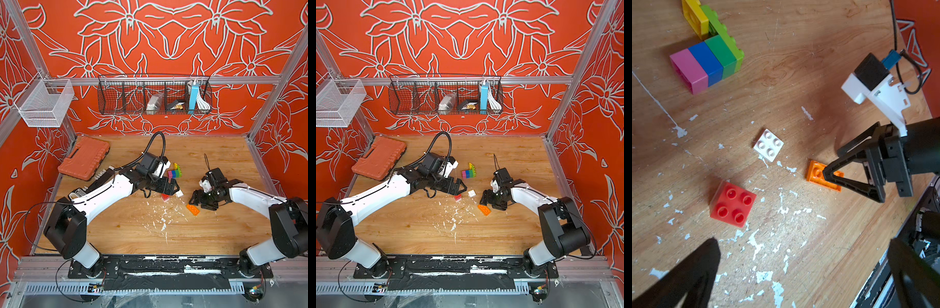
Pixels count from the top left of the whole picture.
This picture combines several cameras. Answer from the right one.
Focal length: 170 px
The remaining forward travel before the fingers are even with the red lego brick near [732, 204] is 2.4 inches.
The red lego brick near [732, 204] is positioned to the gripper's left.
